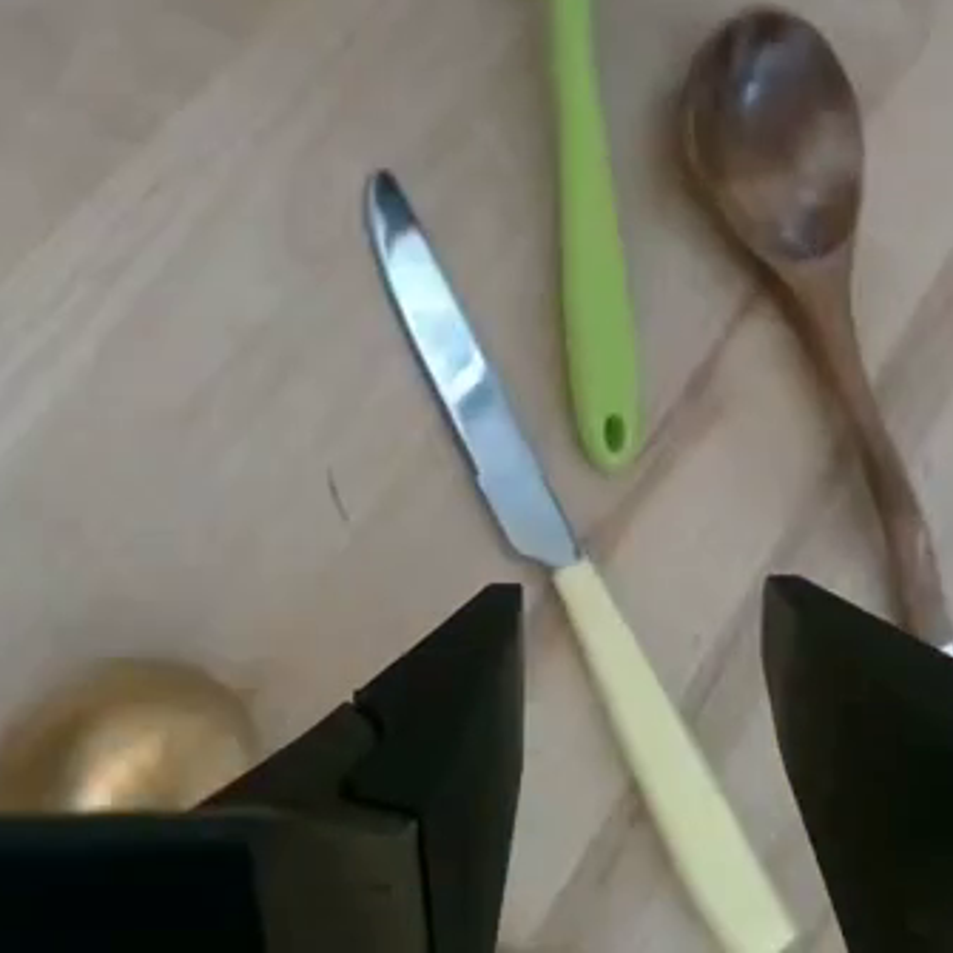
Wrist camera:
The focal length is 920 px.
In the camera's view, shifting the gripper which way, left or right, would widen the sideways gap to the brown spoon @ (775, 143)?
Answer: Left.
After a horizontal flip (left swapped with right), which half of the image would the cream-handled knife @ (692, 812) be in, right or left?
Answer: Left.
